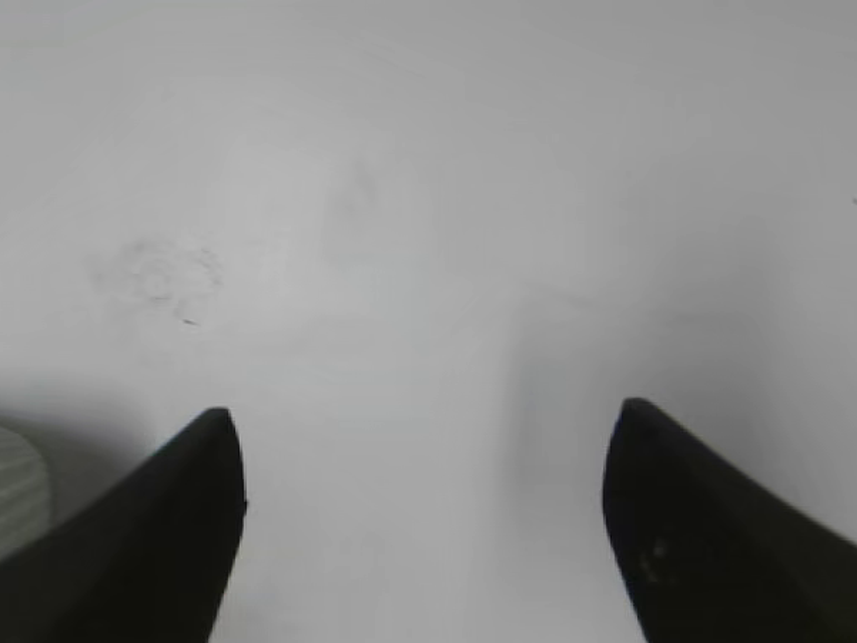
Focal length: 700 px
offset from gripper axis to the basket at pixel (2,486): 0.197 metres to the left; 0.138 metres down.
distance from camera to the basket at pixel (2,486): 0.333 metres.
